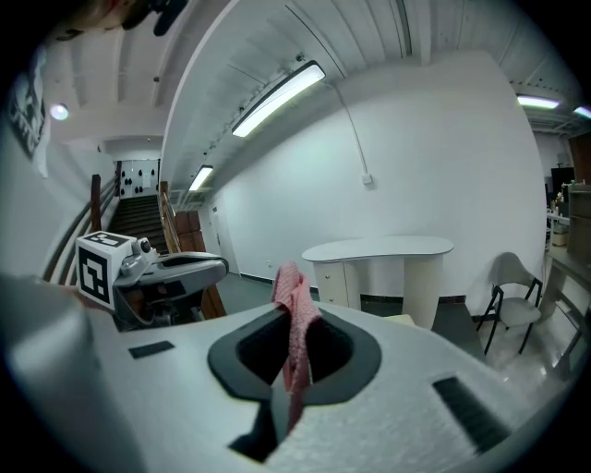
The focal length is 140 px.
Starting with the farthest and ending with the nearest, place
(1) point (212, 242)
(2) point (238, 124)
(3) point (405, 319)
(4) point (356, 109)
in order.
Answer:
(1) point (212, 242)
(2) point (238, 124)
(4) point (356, 109)
(3) point (405, 319)

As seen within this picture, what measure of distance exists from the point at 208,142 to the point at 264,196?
4.500ft

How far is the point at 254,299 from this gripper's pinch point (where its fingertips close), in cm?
228.9

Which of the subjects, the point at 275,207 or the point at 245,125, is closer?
the point at 245,125

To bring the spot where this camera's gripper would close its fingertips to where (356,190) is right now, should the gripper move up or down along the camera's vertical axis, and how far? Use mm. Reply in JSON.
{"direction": "up", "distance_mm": 472}

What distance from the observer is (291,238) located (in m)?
2.003

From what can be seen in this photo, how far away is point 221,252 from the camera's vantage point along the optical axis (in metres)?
3.822

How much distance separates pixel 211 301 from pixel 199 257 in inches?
39.66

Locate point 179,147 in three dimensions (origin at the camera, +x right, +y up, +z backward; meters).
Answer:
(-1.632, 1.175, -1.418)

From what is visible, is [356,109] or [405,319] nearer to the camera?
[405,319]

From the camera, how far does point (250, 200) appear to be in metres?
2.443

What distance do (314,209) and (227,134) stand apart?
185.6cm

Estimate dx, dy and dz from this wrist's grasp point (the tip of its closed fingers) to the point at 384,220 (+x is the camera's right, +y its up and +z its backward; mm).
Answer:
(874, 159, -1115)

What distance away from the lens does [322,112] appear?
1.349 m

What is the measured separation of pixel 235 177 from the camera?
8.794ft

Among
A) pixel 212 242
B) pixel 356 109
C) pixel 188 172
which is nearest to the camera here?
pixel 356 109

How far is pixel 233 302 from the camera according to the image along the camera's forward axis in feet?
6.609

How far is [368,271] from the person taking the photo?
1388 mm

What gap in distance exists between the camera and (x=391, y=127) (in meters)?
0.984

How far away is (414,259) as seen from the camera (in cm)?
74.6

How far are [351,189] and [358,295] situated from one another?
3.473ft

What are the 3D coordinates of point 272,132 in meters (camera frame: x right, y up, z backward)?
(-0.359, 1.522, -1.859)

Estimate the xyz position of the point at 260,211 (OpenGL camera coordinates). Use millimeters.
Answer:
(-605, 345, -2316)

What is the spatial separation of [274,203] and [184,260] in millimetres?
1979

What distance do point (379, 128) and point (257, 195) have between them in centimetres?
198.6

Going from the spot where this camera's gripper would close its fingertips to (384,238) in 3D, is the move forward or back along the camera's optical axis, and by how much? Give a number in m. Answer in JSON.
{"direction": "forward", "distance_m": 1.081}

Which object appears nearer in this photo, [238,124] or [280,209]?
[238,124]
